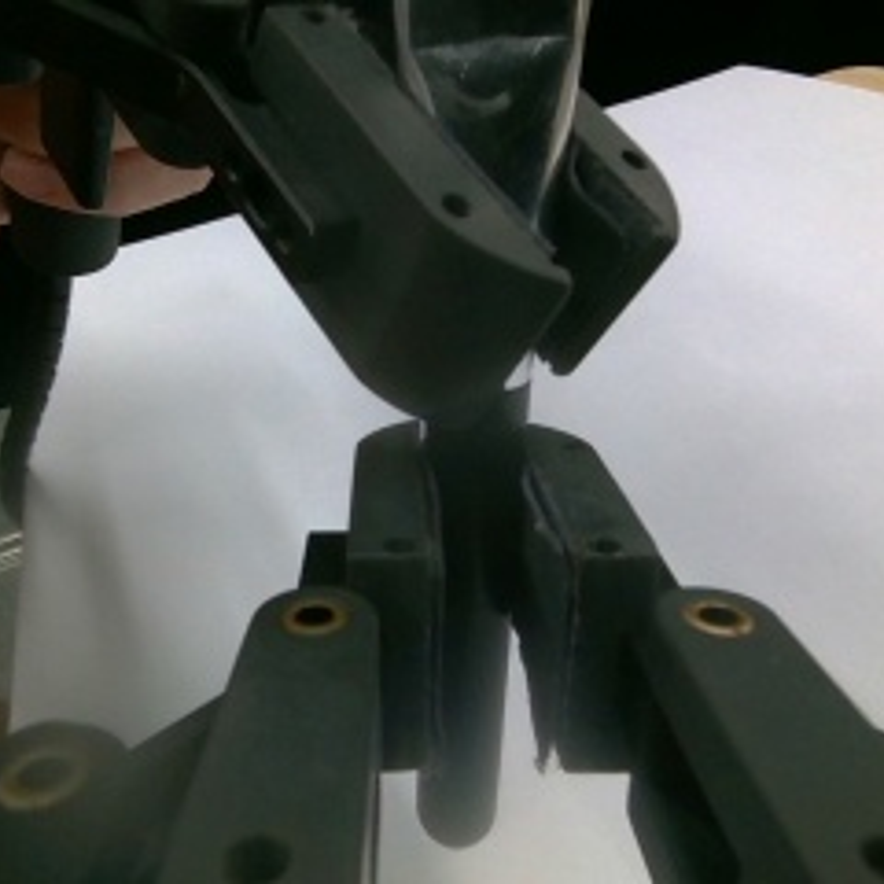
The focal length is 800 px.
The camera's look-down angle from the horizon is 38 deg.
